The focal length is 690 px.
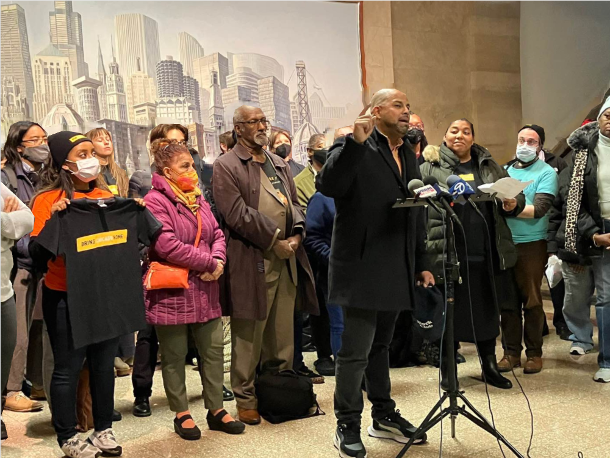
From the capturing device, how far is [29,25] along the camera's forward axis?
21.4 feet

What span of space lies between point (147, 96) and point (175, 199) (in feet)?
12.1

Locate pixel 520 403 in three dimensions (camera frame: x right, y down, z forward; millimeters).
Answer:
(1286, 1042, 4121)

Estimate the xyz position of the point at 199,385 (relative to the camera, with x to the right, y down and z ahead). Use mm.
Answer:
(-724, 1072, 4754)

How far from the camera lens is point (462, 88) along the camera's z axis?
8867 mm

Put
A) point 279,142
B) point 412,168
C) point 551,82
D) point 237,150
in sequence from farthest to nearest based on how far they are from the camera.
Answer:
point 551,82
point 279,142
point 237,150
point 412,168

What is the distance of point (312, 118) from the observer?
8.02 metres

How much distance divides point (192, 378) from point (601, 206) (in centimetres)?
306

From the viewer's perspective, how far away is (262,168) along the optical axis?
13.4 ft

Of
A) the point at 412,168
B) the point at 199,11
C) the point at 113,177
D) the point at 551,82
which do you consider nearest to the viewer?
the point at 412,168

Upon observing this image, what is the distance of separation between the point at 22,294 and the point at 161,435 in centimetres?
123

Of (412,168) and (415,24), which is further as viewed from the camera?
(415,24)

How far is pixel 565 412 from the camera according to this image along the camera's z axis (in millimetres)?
3939

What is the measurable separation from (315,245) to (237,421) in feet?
4.26

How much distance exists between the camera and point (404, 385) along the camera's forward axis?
4.60 metres

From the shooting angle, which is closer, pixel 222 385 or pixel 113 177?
pixel 222 385

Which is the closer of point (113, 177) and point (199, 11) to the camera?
point (113, 177)

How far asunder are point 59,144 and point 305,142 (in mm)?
4900

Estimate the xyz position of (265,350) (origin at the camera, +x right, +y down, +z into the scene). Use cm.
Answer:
(-24, 73, 417)

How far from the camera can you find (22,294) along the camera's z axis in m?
4.14

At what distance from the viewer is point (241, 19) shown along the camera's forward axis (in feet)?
24.6

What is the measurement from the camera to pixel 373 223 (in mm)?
3164

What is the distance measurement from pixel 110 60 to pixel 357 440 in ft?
16.2
